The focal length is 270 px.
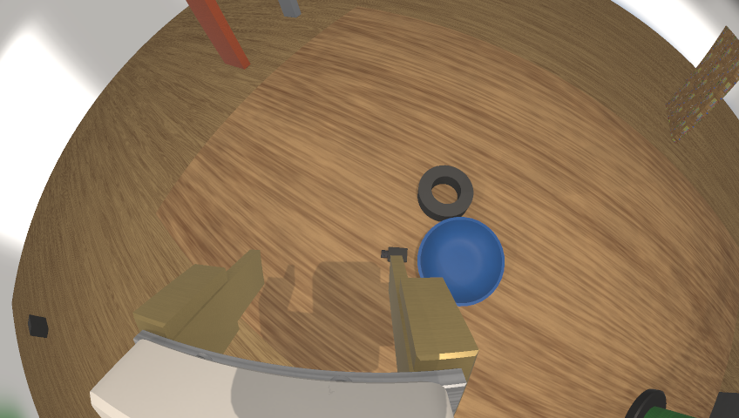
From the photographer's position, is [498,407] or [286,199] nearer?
[498,407]

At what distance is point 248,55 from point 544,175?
2.00 metres

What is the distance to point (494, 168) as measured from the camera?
0.29 m

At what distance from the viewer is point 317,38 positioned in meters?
0.43

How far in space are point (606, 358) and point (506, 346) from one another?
15.2 centimetres

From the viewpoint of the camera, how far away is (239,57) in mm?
1399

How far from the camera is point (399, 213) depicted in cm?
28.8

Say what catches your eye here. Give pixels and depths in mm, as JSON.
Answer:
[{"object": "bowl", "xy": [463, 259], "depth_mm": 259}, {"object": "plug", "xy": [395, 251], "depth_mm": 267}]

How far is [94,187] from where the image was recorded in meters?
1.39

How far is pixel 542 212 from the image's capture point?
26.8cm

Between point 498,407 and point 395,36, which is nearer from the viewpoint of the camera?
point 498,407

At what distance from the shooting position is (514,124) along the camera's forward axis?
31.4 centimetres

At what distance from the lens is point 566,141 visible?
0.30 meters

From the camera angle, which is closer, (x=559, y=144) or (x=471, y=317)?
(x=471, y=317)

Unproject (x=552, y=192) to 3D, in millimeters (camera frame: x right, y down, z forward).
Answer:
(226, -20, 274)

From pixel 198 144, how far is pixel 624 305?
1.79 m

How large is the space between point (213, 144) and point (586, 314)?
0.56m

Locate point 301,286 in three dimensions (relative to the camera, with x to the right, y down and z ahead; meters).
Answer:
(-0.073, 0.083, 0.271)
